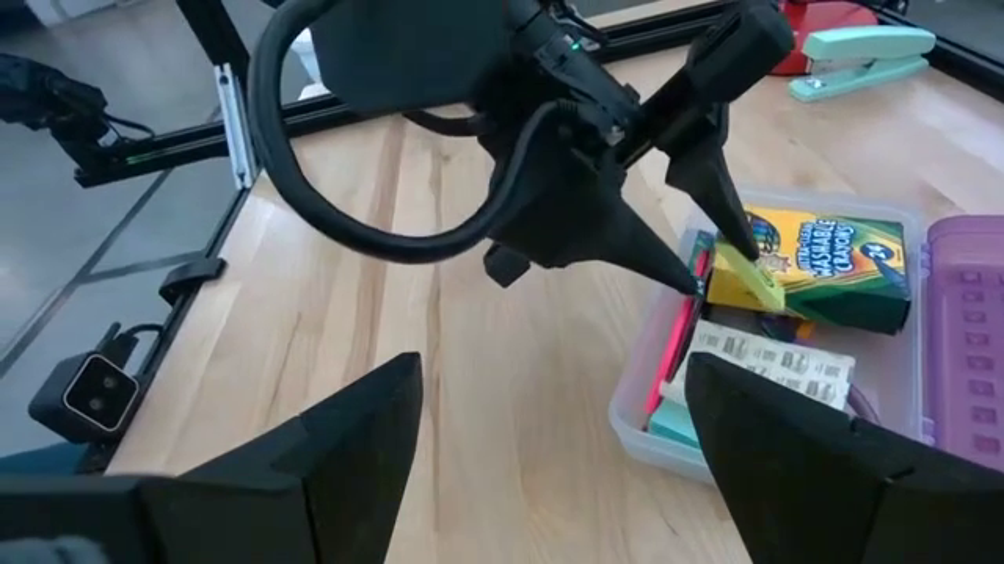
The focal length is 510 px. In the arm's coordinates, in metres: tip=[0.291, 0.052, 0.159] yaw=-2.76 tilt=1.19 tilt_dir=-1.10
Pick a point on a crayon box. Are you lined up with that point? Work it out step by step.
Crayon box: at (824, 268)
Where the gripper would land if it went straight down: below the image
Offset right in the image ~ 0.143 m
Offset up in the image ~ 0.146 m
Image right, in the arm's axes = (cos(yaw), sin(yaw)) = (cos(-2.76), sin(-2.76)) = (-0.928, -0.372)
Image up, in the arm's axes = (-sin(yaw), cos(yaw)) = (0.372, -0.928)
Move = offset right * image right + offset up * image up = 0.143 * (-0.928, -0.372) + 0.146 * (0.372, -0.928) = (-0.078, -0.189) m
Goal = tip + move = (0.291, 0.052) + (-0.078, -0.189) = (0.213, -0.137) m
Distance to move = sqrt((-0.078)**2 + (-0.189)**2) = 0.204 m
Lined up (within 0.02 m)? 0.204 >= 0.02, so no
